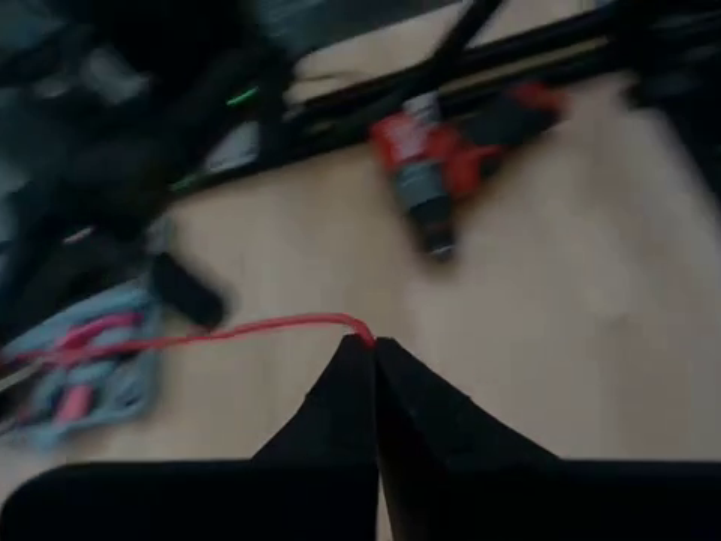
What is the depth value of pixel (307, 263)? I need it in centimetres. A rough figure will do. Number only. 48
Compute the norm of the vector from pixel (388, 215) to pixel (125, 353). I need it in centimetres. A rough figure will do. Number only. 29
Depth of pixel (720, 260) from the viewer? I need it in centimetres. A rough figure will do. Number only. 38
Say the depth of pixel (323, 414). I need it in centimetres. A rough figure will do. Number only. 7
Find out if pixel (388, 215) is farther than 100 cm from the camera
Yes or no? No
What is the depth value of pixel (125, 353)? I need it in centimetres. A rough figure will do. Number only. 46
